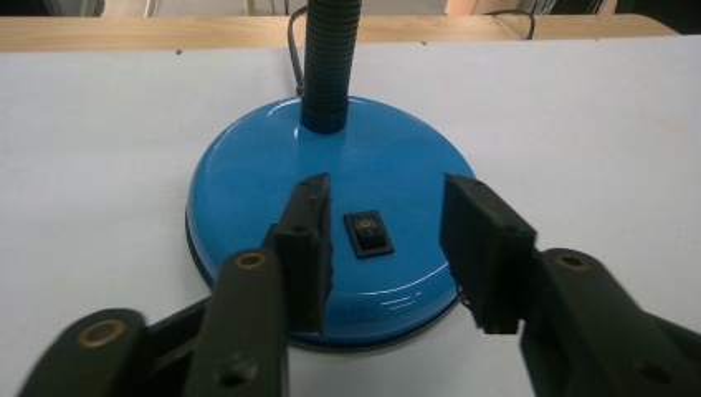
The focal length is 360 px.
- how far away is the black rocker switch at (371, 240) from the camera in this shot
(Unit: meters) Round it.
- Roughly 0.14 m.
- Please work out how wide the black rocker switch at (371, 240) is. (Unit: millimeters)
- Maybe 14 mm.
